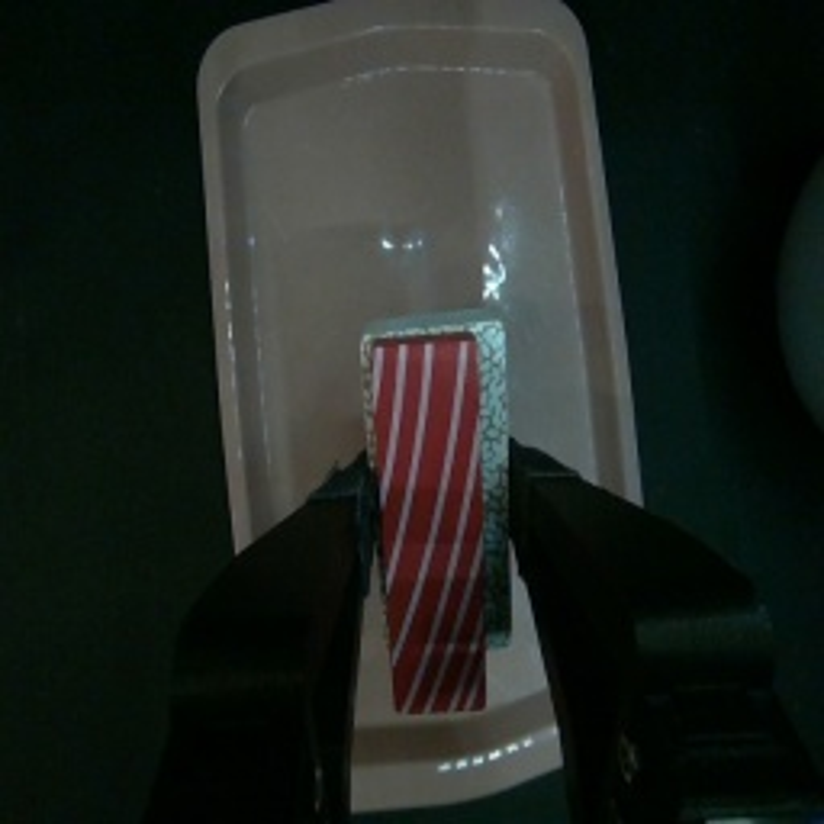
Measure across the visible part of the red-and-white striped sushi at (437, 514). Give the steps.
True span ≈ 2.9 cm
Opposite edges: (380, 517), (505, 511)
Span in the image = √((505 − 380)² + (517 − 511)²) = 125 px
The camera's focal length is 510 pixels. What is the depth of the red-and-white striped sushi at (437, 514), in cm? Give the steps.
Depth = focal length × true span ÷ span in the image = 510 × 2.9 ÷ 125 = 11.8 cm
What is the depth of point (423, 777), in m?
0.203
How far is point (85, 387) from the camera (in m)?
0.201
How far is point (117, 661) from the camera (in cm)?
19.6
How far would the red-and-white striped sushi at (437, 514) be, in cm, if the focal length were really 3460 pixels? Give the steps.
Depth = focal length × true span ÷ span in the image = 3460 × 2.9 ÷ 125 = 80.3 cm
